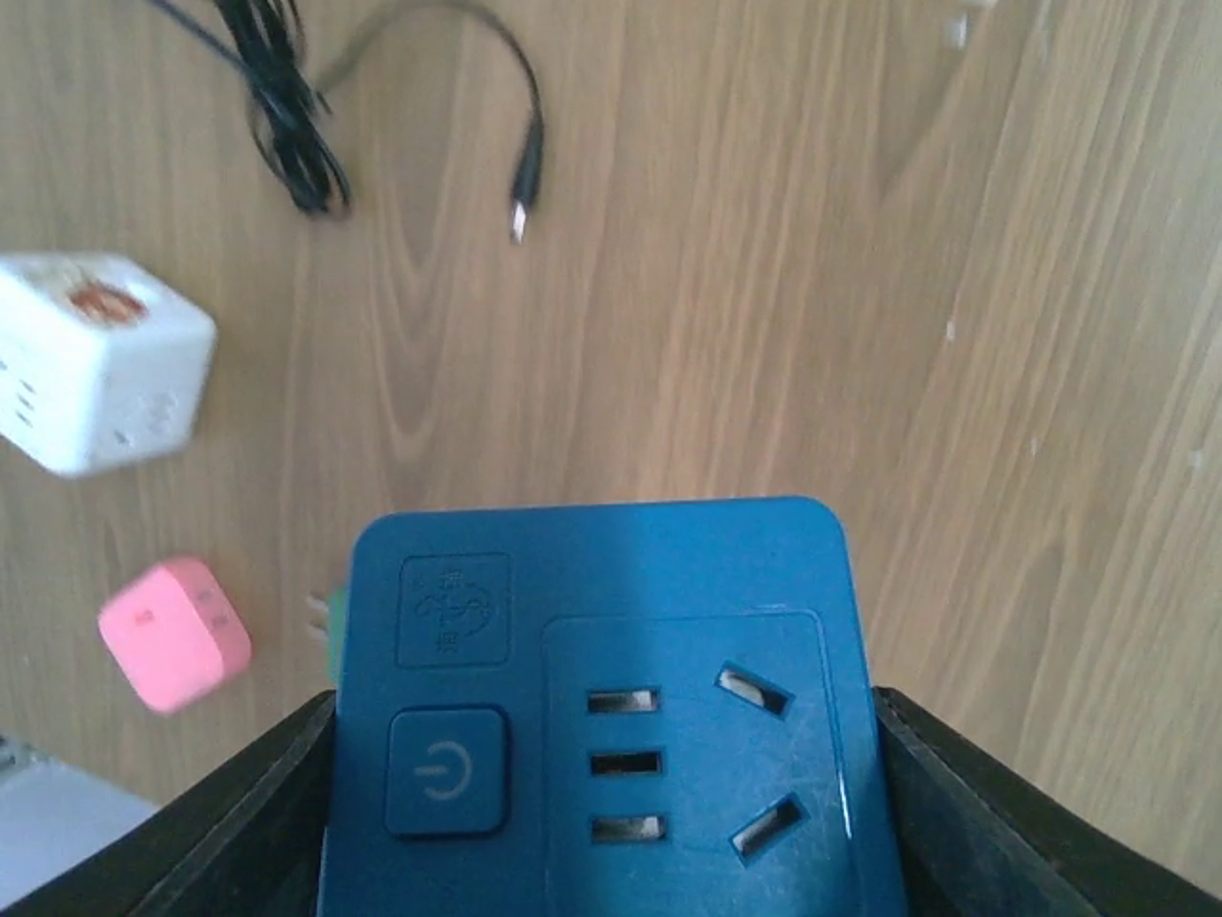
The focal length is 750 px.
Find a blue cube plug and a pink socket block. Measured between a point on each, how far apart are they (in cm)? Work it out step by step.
Blue cube plug: pixel (608, 715), depth ≈ 8.0 cm
Pink socket block: pixel (172, 629), depth ≈ 31.8 cm
Offset across the image ≈ 19.1 cm
Depth offset = 31.8 - 8.0 = 23.8 cm
Distance = √(offset across the image² + depth offset²) = √(19.1² + 23.8²) = 30.5 cm
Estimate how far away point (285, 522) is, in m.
0.30
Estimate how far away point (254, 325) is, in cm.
28.2
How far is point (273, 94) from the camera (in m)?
0.22
